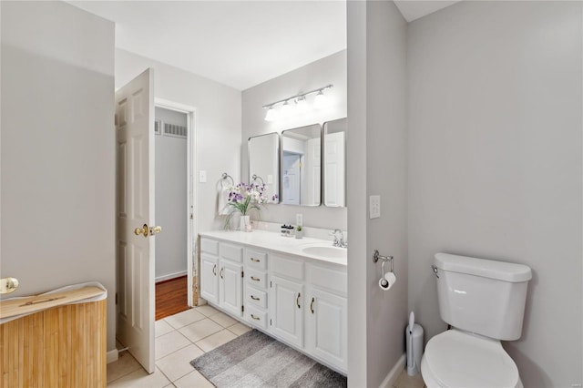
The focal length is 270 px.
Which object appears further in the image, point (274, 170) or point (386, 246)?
point (274, 170)

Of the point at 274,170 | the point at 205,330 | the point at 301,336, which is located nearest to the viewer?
the point at 301,336

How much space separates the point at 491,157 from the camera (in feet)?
5.15

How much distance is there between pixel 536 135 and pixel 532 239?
56 centimetres

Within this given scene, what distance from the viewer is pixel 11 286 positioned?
125 cm

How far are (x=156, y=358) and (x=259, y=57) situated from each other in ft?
8.46

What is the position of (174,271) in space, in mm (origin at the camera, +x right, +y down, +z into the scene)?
(-1648, 1097, 3777)

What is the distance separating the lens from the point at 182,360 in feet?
6.26

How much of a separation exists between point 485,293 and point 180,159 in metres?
3.68

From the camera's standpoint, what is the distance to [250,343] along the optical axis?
2104 mm

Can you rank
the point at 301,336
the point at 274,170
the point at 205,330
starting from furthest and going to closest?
the point at 274,170 → the point at 205,330 → the point at 301,336

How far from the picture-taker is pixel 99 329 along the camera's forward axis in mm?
1562

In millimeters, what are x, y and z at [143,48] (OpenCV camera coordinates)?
(-1272, -1248, 2305)

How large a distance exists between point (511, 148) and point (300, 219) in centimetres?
169

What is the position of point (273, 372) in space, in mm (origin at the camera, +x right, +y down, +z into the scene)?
(-118, 1183, 1782)

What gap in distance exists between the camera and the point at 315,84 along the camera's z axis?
254cm

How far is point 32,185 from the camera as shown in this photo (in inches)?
61.6

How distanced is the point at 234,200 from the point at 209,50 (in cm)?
147

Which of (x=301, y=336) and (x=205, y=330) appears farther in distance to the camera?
(x=205, y=330)

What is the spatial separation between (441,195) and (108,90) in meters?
2.37

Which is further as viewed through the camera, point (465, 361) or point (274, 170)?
point (274, 170)

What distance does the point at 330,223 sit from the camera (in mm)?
2428

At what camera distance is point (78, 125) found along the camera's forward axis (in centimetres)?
174
